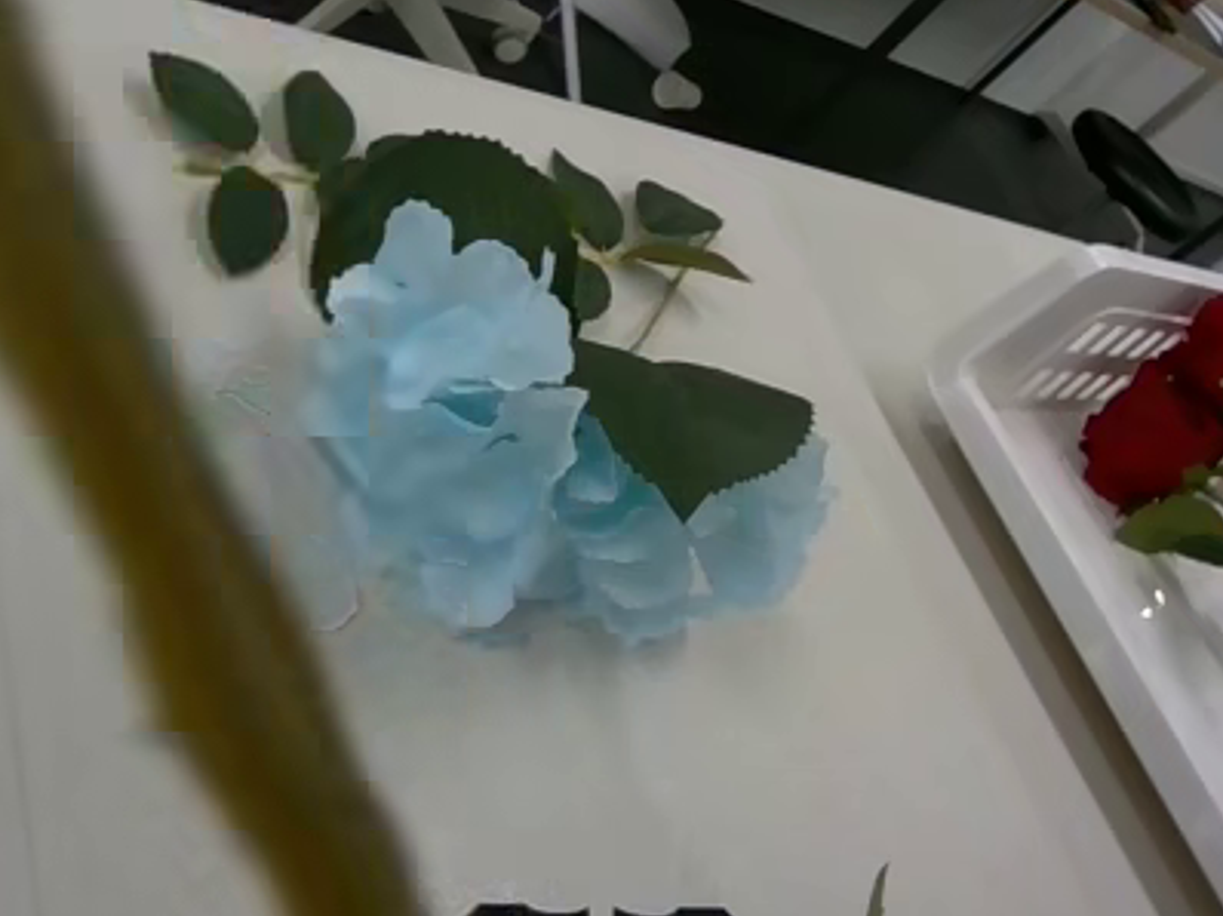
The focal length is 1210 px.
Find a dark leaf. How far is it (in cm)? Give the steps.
Pixel: (201, 102)
Endpoints: (153, 52), (251, 150)
Apparent size = √((251 - 153)² + (150 - 52)²) = 139 px
Real size ≈ 4.7 cm
Distance from the camera = focal length · real size / apparent size = 1210 · 4.7 / 139 = 40.9 cm
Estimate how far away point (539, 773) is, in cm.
35.5
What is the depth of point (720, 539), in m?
0.35
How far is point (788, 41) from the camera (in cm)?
297.3
